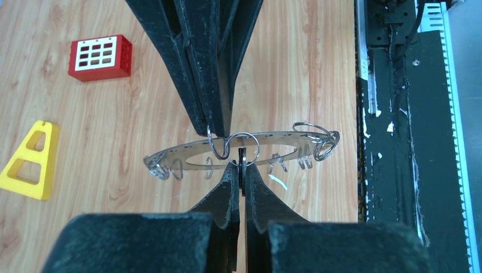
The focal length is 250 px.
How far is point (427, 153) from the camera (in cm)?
33.6
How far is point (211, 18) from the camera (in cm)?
8.2
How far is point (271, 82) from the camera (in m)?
0.392
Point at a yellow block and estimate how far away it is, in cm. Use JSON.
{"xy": [17, 185], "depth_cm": 40.3}
